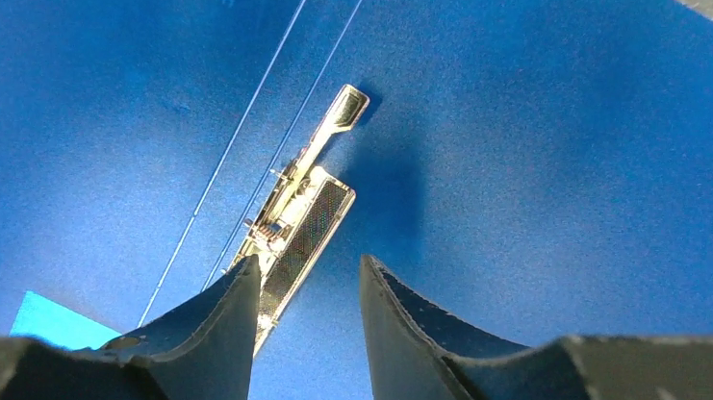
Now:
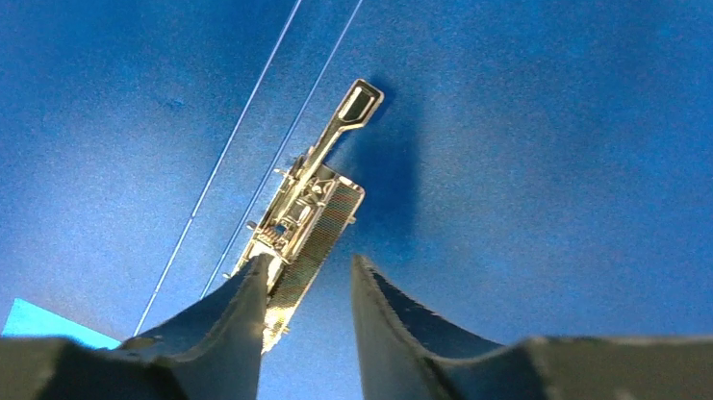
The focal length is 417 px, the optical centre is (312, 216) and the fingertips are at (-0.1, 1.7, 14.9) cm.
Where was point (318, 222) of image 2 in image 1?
[311, 221]
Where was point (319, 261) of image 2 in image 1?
[311, 258]
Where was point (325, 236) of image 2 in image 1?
[317, 234]
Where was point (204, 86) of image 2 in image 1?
[208, 92]
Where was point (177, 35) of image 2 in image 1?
[184, 45]
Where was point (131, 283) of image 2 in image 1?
[135, 277]
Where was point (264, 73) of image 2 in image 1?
[263, 81]
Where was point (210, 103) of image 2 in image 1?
[213, 108]
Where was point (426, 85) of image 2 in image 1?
[413, 91]
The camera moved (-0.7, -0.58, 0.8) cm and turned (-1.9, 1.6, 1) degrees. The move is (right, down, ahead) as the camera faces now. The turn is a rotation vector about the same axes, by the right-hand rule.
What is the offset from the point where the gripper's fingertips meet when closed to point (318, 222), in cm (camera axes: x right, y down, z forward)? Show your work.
Same point in image 1: (311, 221)
Lens distortion: small
Without the rotation = (311, 221) rotated by (1.9, -1.6, -1) degrees = (299, 207)
Shift in x = 299 − 318 = -19 px
Pixels from centre = 299 − 312 = -13 px
Depth = (focal length × move right − pixels from centre × move ahead) / shift = (417 × (-0.7) − (-13) × 0.8) / (-19) = (-291.9 − (-10.4)) / (-19) = -281.5 / (-19) = 14.8 cm
Right of the camera = (x − centre x) × depth / focal length = (318 − 312) × 14.8 / 417 = 0.2 cm
Down from the camera = (y − centre y) × depth / focal length = (222 − 216) × 14.8 / 417 = 0.2 cm
From the fingertips = (right, down, depth) − fingertips = (0.2, 0.2, 14.8) − (-0.1, 1.7, 14.9) = (0.3, -1.5, -0.1) cm
Would the fingertips close on that exact spot? maybe
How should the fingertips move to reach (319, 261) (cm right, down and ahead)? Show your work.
Same point in image 1: (311, 258)
Lens distortion: small
Without the rotation = (311, 258) rotated by (1.9, -1.6, -1) degrees = (300, 244)
Shift in x = 300 − 319 = -19 px
Pixels from centre = 300 − 312 = -12 px
Depth = (focal length × move right − pixels from centre × move ahead) / shift = (417 × (-0.7) − (-12) × 0.8) / (-19) = (-291.9 − (-9.6)) / (-19) = -282.3 / (-19) = 14.9 cm
Right of the camera = (x − centre x) × depth / focal length = (319 − 312) × 14.9 / 417 = 0.3 cm
Down from the camera = (y − centre y) × depth / focal length = (261 − 216) × 14.9 / 417 = 1.6 cm
From the fingertips = (right, down, depth) − fingertips = (0.3, 1.6, 14.9) − (-0.1, 1.7, 14.9) = (0.4, -0.1, 0.0) cm
Would the fingertips close on that exact spot? yes
